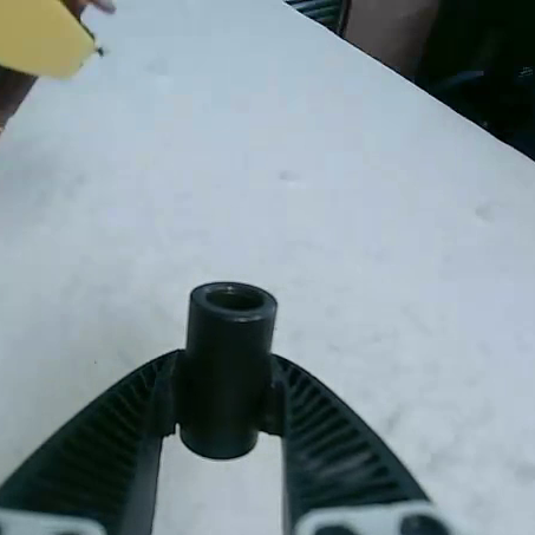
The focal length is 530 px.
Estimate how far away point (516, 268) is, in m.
0.346
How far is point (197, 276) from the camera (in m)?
0.283
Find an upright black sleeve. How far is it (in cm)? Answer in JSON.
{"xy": [230, 363], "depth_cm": 10.7}
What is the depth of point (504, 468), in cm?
24.5
